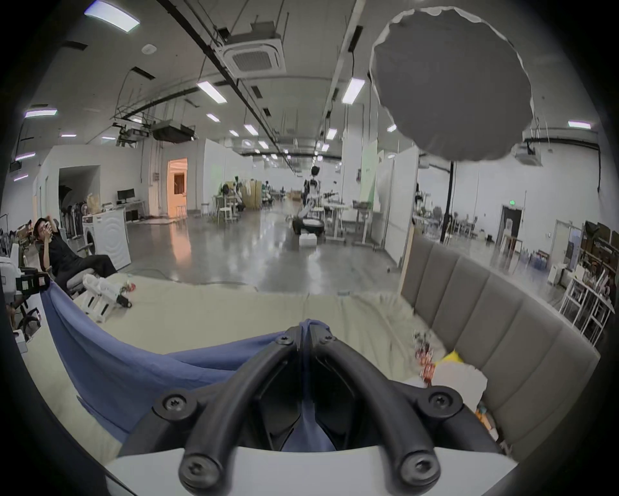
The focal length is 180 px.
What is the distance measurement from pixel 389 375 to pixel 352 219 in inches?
191.75

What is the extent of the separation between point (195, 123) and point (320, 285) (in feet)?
24.88

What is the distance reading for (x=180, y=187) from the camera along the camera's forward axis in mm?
5817

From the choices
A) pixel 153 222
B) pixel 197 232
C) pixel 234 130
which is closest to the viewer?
pixel 197 232

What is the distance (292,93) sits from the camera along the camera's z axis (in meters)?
4.90

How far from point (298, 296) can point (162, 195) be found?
7.74m

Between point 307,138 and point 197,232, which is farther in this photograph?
point 307,138

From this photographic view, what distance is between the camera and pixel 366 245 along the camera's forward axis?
3.65 m

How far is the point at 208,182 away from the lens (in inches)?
233.07

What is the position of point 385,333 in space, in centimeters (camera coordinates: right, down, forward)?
(30.7, 34.2, 65.0)

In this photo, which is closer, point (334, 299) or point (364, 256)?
point (334, 299)

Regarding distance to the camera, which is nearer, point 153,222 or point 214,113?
point 153,222

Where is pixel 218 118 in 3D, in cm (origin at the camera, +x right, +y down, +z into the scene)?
(-362.7, -518.8, 550.4)

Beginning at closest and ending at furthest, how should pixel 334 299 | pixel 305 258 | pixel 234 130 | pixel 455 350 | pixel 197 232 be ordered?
1. pixel 455 350
2. pixel 334 299
3. pixel 305 258
4. pixel 197 232
5. pixel 234 130

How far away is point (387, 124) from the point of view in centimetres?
533.4

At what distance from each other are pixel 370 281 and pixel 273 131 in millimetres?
7264

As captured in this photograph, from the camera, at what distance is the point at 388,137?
5.60m

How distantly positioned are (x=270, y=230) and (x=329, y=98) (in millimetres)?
4582

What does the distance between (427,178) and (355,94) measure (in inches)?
219.62

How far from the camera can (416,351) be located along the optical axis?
53.9 centimetres

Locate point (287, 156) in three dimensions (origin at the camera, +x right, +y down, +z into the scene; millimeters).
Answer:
(-881, -3627, 6600)

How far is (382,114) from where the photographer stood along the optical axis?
497.7 cm

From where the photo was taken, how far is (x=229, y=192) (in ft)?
18.82
